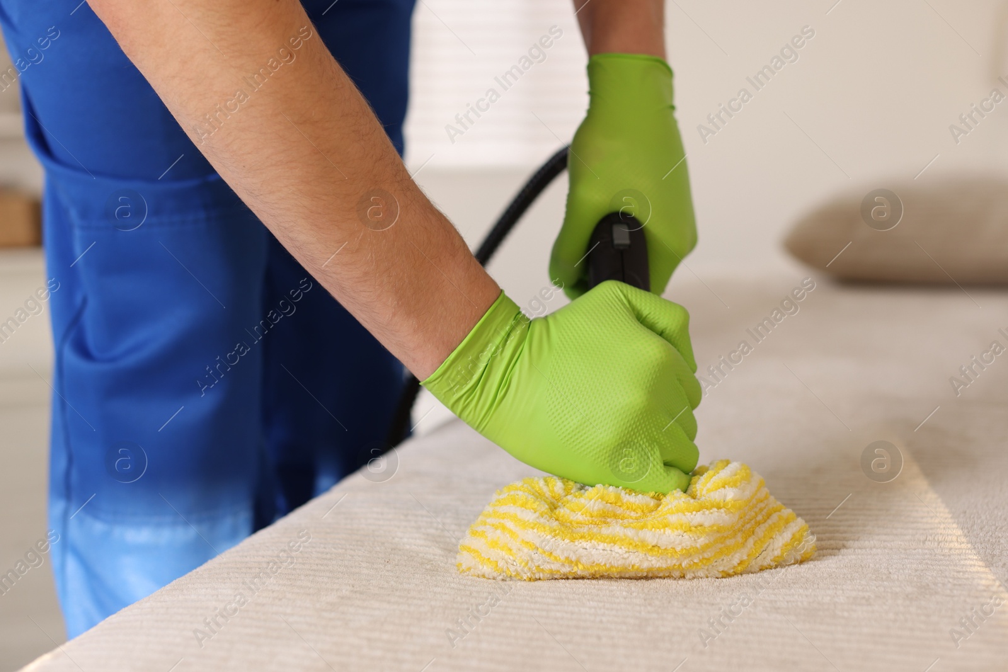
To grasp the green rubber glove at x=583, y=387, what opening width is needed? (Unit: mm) 97 mm.
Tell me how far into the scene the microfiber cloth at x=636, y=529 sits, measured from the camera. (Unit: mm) 500 mm.
